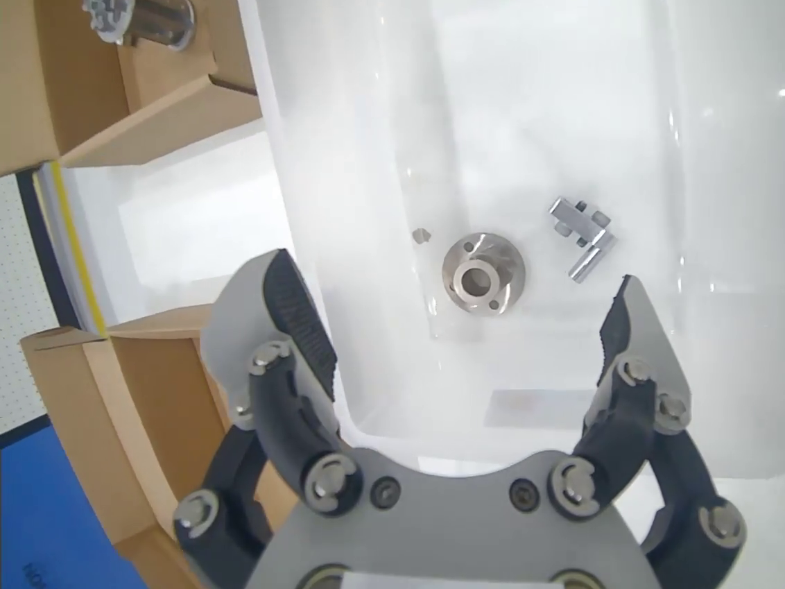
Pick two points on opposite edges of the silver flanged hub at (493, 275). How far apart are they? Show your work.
Actual size ≈ 5.5 cm
Edges: (442, 266), (524, 281)
Size in pixels = √((524 − 442)² + (281 − 266)²) = 83 px
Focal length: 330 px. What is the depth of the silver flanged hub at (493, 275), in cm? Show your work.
Depth = focal length × actual size ÷ size in pixels = 330 × 5.5 ÷ 83 = 21.9 cm
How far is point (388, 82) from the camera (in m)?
0.224
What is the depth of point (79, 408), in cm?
37.6
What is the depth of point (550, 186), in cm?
20.6
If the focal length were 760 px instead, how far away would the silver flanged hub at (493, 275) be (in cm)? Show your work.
Depth = focal length × actual size ÷ size in pixels = 760 × 5.5 ÷ 83 = 50.4 cm
